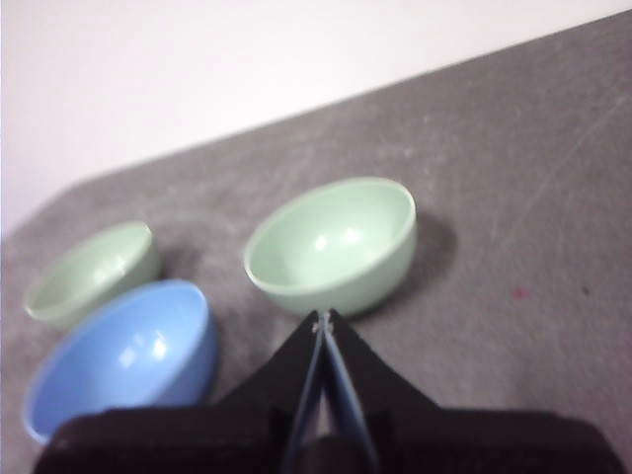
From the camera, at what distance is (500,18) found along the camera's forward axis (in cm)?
65.6

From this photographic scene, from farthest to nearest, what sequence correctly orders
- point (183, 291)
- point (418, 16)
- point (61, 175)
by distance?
point (61, 175)
point (418, 16)
point (183, 291)

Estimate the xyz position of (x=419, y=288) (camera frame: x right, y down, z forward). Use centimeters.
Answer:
(7.1, 4.0, 33.2)

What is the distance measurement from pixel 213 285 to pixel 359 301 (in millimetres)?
210

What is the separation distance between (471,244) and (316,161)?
310 mm

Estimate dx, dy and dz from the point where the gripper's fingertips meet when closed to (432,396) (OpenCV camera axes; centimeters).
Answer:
(6.2, 6.7, 12.3)

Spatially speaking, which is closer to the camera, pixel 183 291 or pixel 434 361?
pixel 434 361

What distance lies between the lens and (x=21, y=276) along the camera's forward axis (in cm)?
68.4

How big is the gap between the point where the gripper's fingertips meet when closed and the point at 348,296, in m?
0.153

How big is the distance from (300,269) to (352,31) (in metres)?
0.479

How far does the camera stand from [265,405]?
0.260ft

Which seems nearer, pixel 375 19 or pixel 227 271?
pixel 227 271

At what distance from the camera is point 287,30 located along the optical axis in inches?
28.78

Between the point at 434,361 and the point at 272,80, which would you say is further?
the point at 272,80

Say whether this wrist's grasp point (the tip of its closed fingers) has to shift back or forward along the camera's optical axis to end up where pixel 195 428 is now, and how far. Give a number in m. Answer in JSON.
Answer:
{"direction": "back", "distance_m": 0.079}

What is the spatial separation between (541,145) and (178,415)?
444 mm

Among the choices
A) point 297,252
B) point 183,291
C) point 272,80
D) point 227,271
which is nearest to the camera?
point 183,291

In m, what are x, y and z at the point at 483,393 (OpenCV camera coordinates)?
(0.088, 0.087, 0.247)

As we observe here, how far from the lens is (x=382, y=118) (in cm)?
64.6

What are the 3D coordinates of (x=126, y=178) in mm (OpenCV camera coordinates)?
(-414, -120, 940)

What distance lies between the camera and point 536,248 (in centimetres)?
31.9

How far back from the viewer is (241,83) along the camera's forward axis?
80.3cm

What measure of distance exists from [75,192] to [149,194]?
355 mm

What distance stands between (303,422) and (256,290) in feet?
1.086

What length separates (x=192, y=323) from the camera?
0.368 metres

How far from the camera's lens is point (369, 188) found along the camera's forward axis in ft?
1.225

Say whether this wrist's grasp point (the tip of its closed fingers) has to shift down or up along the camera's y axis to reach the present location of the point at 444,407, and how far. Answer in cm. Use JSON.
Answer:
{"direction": "down", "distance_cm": 6.9}
